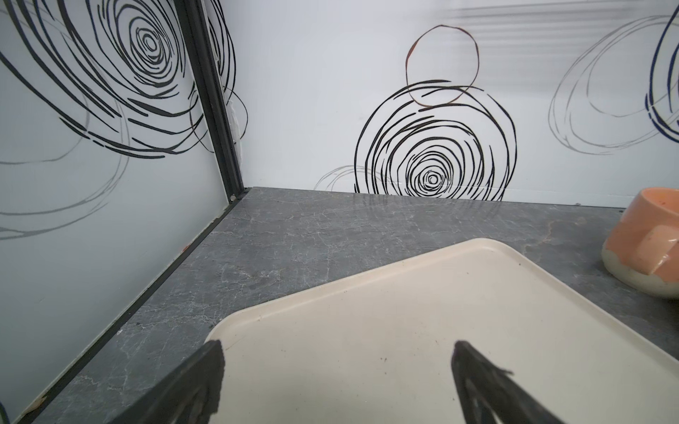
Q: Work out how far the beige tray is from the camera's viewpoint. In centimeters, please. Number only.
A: 23
